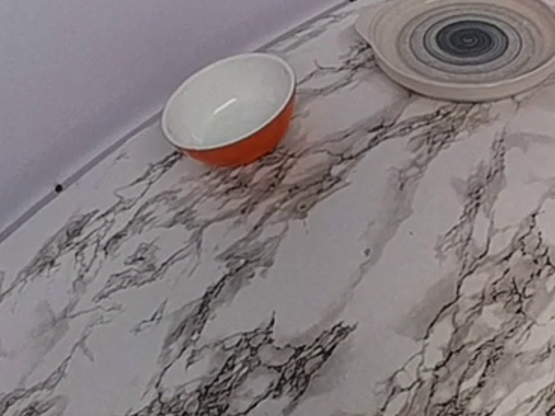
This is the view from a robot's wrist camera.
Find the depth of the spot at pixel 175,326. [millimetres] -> 365 mm or so.
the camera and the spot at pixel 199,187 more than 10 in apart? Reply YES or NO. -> YES.
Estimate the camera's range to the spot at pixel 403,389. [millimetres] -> Around 284 mm.
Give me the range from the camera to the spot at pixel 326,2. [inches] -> 23.1 in or so.
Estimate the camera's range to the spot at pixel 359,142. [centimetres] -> Its depth is about 41.9 cm.
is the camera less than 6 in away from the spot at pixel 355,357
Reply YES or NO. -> NO.
